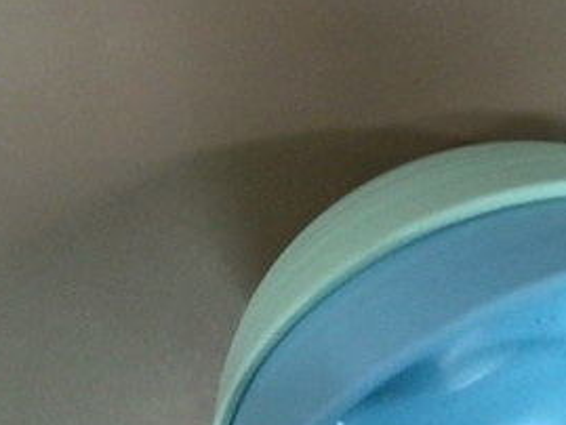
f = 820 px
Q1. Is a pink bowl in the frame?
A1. no

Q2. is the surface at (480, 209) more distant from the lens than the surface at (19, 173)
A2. no

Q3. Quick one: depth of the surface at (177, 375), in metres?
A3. 0.231m

